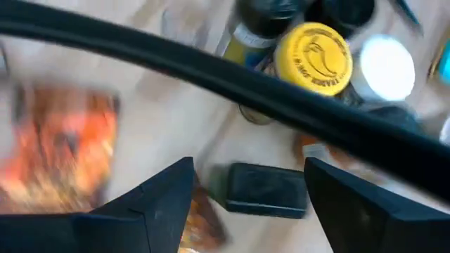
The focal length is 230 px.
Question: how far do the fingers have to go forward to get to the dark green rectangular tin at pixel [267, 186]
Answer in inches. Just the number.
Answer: 1.1

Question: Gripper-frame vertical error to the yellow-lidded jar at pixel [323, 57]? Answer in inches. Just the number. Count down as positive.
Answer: -1.8

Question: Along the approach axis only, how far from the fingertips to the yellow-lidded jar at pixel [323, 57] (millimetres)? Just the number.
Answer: 49

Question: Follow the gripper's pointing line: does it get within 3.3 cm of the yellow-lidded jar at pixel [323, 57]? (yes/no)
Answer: no

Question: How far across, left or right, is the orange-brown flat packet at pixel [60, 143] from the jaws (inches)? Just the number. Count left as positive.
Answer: 5.7

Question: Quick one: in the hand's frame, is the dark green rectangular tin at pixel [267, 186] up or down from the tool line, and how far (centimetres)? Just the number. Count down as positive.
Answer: 3.1

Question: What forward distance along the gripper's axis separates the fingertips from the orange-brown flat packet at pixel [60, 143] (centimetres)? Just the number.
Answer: 6.8

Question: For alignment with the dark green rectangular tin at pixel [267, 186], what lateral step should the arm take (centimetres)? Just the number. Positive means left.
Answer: -1.4

